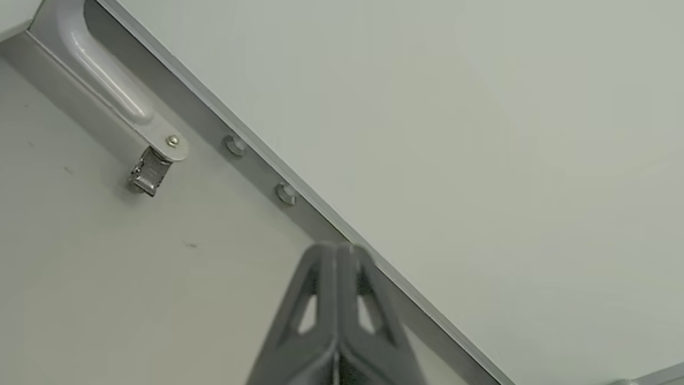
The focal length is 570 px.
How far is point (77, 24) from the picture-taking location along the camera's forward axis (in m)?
0.531

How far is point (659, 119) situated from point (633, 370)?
1.278ft

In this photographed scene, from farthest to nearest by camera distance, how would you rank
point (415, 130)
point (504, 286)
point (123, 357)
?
point (504, 286) > point (415, 130) > point (123, 357)

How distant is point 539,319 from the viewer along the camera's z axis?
77.5 centimetres

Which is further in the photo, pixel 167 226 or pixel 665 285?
pixel 665 285

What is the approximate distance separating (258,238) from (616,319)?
1.587ft

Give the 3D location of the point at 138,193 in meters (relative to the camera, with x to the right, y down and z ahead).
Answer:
(-0.224, 0.001, 0.616)

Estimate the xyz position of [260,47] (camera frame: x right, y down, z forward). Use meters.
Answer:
(-0.090, -0.159, 0.633)

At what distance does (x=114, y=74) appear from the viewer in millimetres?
559

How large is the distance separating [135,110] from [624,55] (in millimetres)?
487

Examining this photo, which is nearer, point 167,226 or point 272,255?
point 167,226

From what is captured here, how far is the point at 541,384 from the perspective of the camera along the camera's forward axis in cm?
84.1

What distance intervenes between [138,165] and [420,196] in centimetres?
33.2

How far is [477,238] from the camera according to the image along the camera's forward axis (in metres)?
0.721

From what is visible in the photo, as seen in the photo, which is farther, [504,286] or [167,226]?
[504,286]

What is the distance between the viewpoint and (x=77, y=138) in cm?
59.1

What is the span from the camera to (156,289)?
568mm

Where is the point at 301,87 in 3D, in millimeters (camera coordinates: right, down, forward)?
(-47, -119, 650)

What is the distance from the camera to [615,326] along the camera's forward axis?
29.76 inches

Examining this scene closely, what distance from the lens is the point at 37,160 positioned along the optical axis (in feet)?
1.786

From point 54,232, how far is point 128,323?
0.362 feet

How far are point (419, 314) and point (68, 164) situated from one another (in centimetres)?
52.9

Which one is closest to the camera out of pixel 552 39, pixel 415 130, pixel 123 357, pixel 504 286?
pixel 123 357
